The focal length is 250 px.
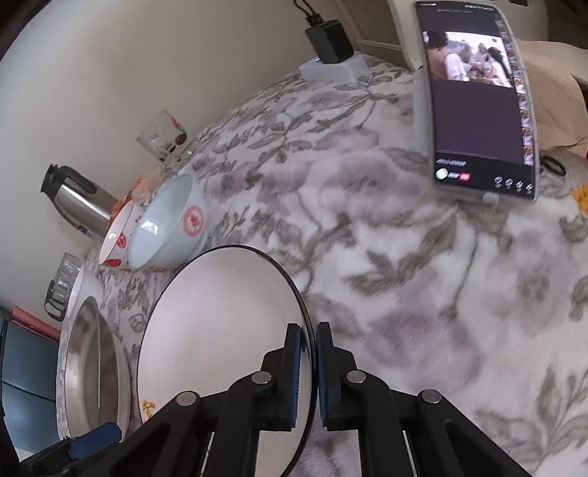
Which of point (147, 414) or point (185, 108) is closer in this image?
point (147, 414)

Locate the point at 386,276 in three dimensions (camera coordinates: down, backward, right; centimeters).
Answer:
(2.1, -13.4, 5.4)

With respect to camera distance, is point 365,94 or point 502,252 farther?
point 365,94

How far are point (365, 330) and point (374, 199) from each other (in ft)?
0.30

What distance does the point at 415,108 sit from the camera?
0.456 feet

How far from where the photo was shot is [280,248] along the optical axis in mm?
187

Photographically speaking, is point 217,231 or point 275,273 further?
point 217,231

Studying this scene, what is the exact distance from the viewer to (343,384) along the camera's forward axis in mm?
70

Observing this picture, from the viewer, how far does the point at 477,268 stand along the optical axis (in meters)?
0.11

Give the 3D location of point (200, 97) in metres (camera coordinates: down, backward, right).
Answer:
(-0.335, -0.475, -0.217)

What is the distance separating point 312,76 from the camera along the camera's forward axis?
347 millimetres

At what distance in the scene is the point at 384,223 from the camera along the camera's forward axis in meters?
0.15

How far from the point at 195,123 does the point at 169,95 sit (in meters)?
0.10

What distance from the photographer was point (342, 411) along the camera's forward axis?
60mm

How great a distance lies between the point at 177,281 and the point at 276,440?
0.15 m

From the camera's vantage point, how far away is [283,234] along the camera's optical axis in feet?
0.63

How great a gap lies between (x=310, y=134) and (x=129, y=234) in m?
0.27

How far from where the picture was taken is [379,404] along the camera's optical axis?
5.7 cm

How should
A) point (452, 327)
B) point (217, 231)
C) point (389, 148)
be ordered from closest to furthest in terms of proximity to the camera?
point (452, 327) → point (389, 148) → point (217, 231)

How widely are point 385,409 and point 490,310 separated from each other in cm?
8.6

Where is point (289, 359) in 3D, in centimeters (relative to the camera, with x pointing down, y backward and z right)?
(4.7, -8.6, -0.2)

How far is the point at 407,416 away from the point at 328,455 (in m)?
0.07

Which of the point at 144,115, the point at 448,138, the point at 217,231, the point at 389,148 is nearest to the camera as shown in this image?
the point at 448,138
